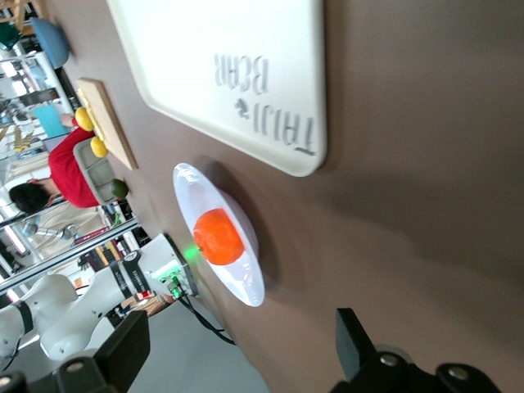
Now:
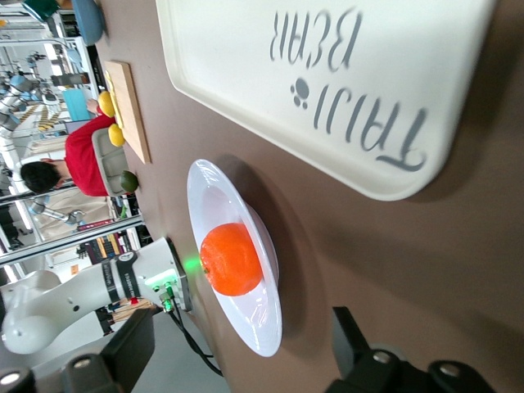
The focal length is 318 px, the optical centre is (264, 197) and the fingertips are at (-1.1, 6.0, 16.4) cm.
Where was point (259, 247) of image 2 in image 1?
[237, 224]
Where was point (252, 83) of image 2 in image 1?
[208, 101]
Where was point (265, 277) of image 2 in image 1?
[245, 246]
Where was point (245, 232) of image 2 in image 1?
[224, 214]
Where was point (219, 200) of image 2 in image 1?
[201, 193]
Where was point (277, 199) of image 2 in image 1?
[245, 185]
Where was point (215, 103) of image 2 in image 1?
[184, 117]
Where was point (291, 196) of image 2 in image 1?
[255, 181]
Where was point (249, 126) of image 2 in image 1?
[211, 133]
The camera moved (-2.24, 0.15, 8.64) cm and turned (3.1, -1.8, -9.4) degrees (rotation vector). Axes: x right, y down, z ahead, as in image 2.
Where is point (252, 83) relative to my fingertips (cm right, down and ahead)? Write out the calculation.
Same point in image 1: (208, 101)
Lens distortion: small
With the camera's turn undone = (208, 101) rotated by (-3.1, 1.8, 9.4) degrees = (234, 113)
Shift in y = 113 - 83 = 30 px
Pixels from centre = 113 - 197 = -84 px
Depth = (focal length · move down - pixels from centre · move ahead) / shift = (318 · 0.15 - (-84) · 8.64) / 30 = (47.7 - (-725.76)) / 30 = 773.46 / 30 = 25.8 cm
Right of the camera ≈ -0.9 cm
Down from the camera ≈ -9.4 cm
Offset = (right, down, depth) - fingertips = (-0.9, -9.4, 25.8) - (-1.1, 6.0, 16.4) = (0.2, -15.4, 9.4) cm
Is that point where the fingertips would close? no
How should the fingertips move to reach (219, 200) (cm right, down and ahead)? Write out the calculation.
Same point in image 1: (201, 193)
Lens distortion: small
With the camera's turn undone = (201, 193) rotated by (-3.1, 1.8, 9.4) degrees = (211, 201)
Shift in x = 211 - 219 = -8 px, too small to triangulate
Depth ≈ 36.6 cm
Right of the camera = (x - centre x) · depth / focal length = (219 - 264) · 36.6 / 318 = -5.2 cm
Down from the camera = (y - centre y) · depth / focal length = (200 - 197) · 36.6 / 318 = 0.3 cm
Offset = (right, down, depth) - fingertips = (-5.2, 0.3, 36.6) - (-1.1, 6.0, 16.4) = (-4.1, -5.7, 20.2) cm
Is that point where the fingertips would close? no
